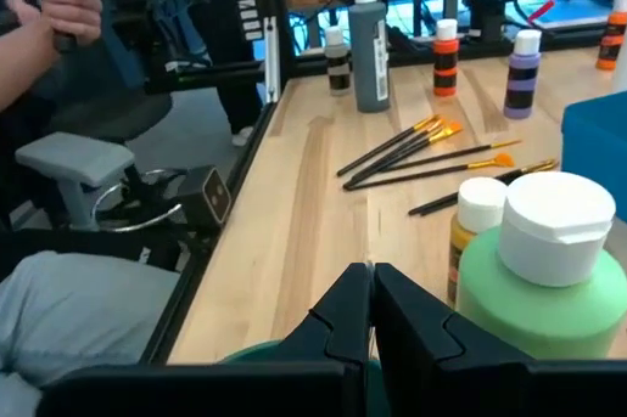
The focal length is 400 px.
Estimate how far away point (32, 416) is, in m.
0.437
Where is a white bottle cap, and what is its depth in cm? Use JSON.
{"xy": [560, 207], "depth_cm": 10.5}
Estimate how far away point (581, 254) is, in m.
0.103
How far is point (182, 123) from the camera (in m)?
2.722
